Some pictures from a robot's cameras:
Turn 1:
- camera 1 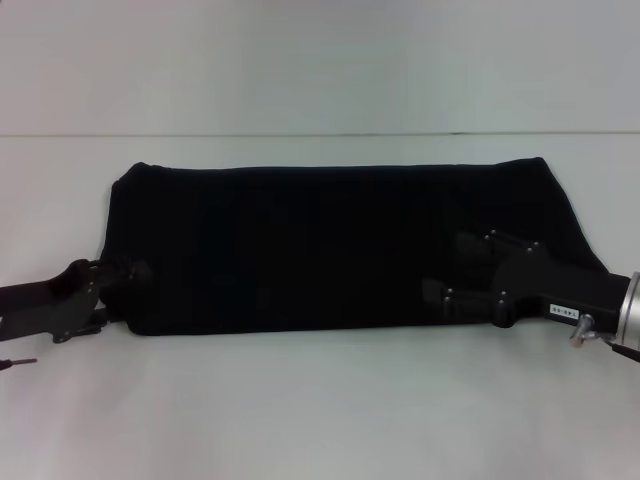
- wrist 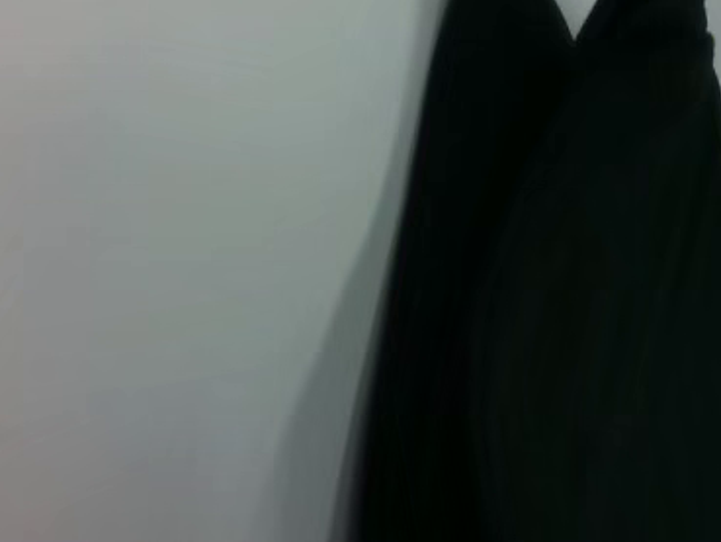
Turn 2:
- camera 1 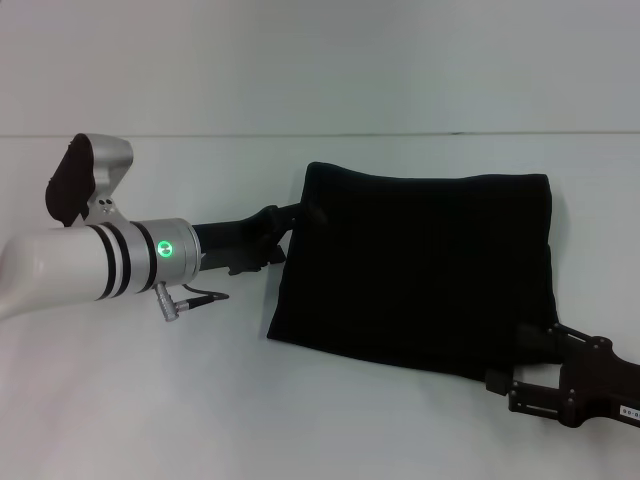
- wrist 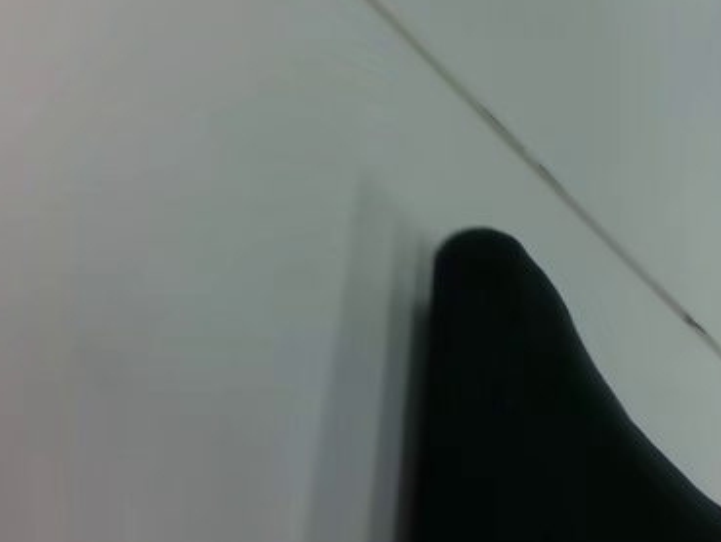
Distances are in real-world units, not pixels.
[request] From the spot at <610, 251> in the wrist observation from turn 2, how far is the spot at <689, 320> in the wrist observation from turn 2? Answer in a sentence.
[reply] The distance from the spot at <610, 251> in the wrist observation from turn 2 to the spot at <689, 320> in the wrist observation from turn 2 is 6 centimeters.
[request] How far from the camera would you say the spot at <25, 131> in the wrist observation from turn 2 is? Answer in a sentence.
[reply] Judging by eye, the spot at <25, 131> in the wrist observation from turn 2 is 19 centimeters from the camera.
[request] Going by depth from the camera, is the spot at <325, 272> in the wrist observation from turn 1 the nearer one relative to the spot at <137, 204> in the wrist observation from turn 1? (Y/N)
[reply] N
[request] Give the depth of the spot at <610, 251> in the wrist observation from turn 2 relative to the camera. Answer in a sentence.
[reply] The depth of the spot at <610, 251> in the wrist observation from turn 2 is 39 centimeters.
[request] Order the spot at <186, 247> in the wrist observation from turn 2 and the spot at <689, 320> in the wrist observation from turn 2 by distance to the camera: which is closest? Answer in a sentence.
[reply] Of the spot at <689, 320> in the wrist observation from turn 2 and the spot at <186, 247> in the wrist observation from turn 2, the one nearer the lens is the spot at <186, 247> in the wrist observation from turn 2.
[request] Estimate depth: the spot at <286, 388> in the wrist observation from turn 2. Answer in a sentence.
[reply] The distance from the camera to the spot at <286, 388> in the wrist observation from turn 2 is 22 centimeters.
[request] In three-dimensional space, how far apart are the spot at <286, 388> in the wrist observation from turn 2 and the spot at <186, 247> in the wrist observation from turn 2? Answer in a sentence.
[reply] The direct distance between the spot at <286, 388> in the wrist observation from turn 2 and the spot at <186, 247> in the wrist observation from turn 2 works out to 3 centimeters.
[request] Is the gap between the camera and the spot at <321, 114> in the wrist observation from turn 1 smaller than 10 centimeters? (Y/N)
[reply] N
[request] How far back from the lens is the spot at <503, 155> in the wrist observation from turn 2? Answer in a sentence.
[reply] The image puts the spot at <503, 155> in the wrist observation from turn 2 at a depth of 35 centimeters.
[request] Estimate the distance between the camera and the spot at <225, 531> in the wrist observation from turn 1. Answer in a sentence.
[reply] Measured from the camera, the spot at <225, 531> in the wrist observation from turn 1 is 17 centimeters away.
